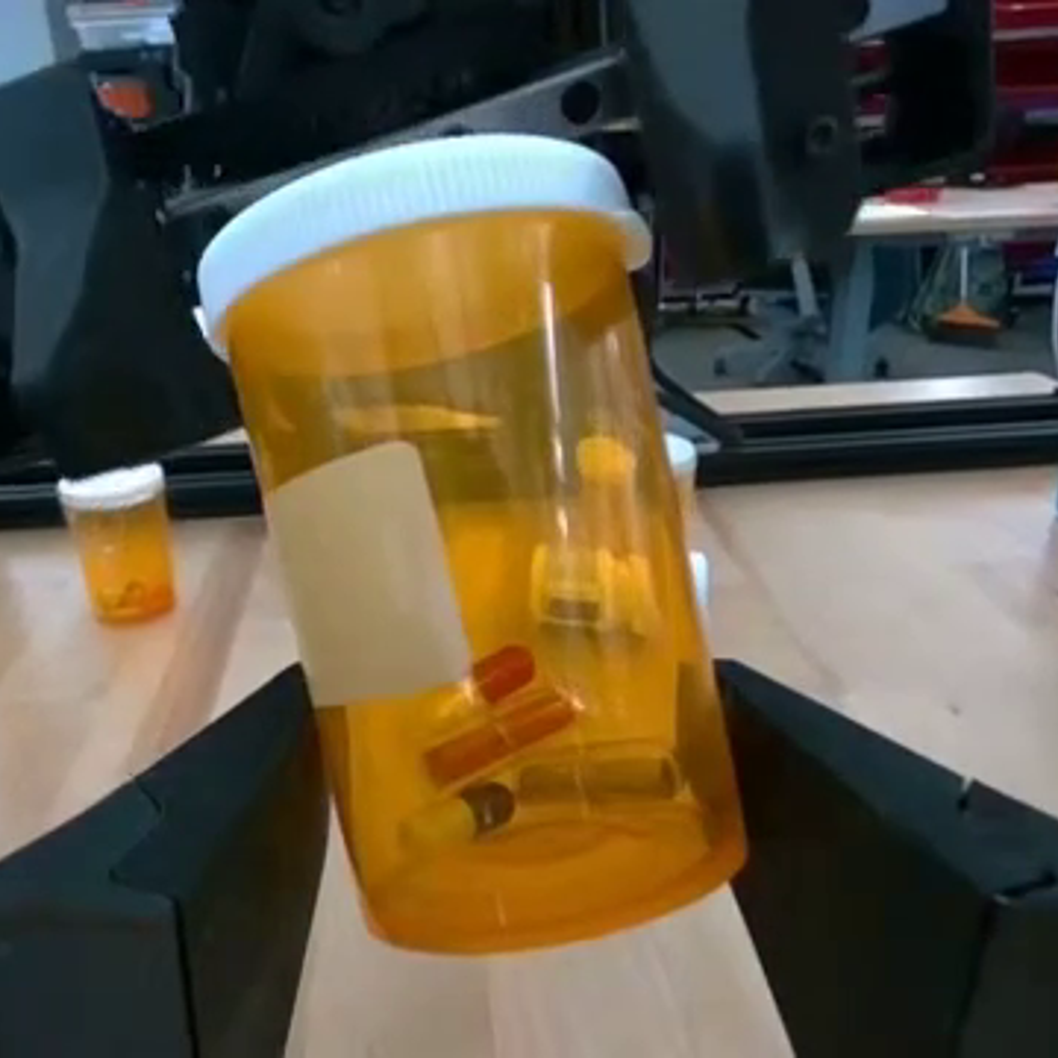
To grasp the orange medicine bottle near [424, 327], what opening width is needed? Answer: ~4 centimetres
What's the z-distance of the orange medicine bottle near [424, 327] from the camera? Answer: ~8 centimetres
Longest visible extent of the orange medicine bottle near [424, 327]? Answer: ~7 centimetres
